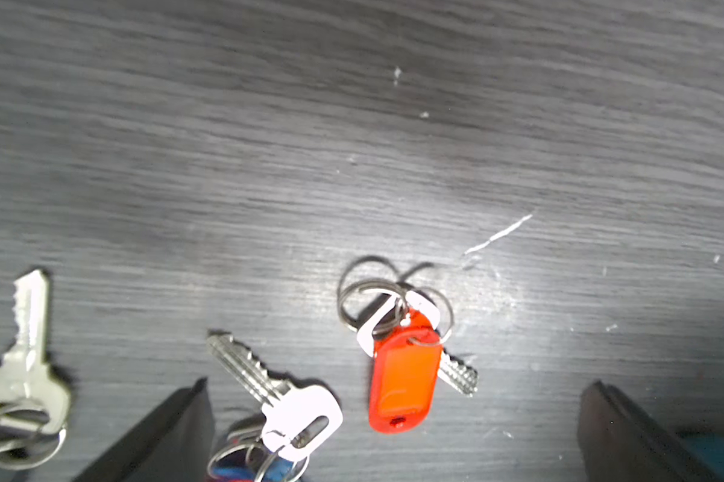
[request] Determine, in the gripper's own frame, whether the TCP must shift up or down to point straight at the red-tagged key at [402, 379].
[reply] down
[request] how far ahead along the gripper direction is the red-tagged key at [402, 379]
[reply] ~2.8cm
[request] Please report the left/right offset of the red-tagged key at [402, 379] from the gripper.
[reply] 0.6cm to the right
